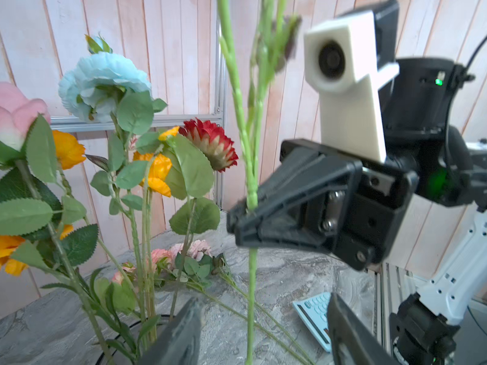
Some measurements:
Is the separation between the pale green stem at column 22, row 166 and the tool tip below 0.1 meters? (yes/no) no
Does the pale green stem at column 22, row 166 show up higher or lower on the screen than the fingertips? higher
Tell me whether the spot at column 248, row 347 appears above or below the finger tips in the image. below
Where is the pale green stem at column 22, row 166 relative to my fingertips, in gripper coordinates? 0.201 meters left, 0.026 meters up, 0.097 meters forward
